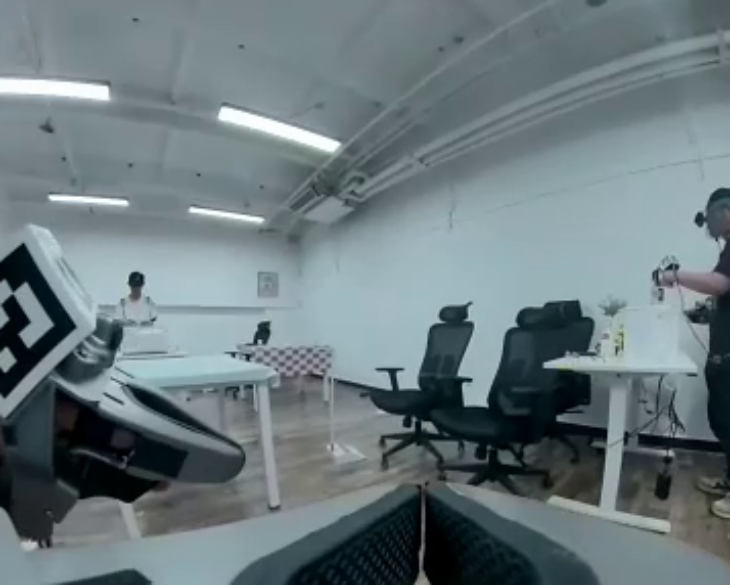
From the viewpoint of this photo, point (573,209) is 85in away.
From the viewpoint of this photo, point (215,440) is 7in away.
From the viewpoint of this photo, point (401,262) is 152in away.
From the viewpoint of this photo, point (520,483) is 54in away.
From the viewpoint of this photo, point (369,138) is 145in away.
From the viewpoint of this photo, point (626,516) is 32in away.
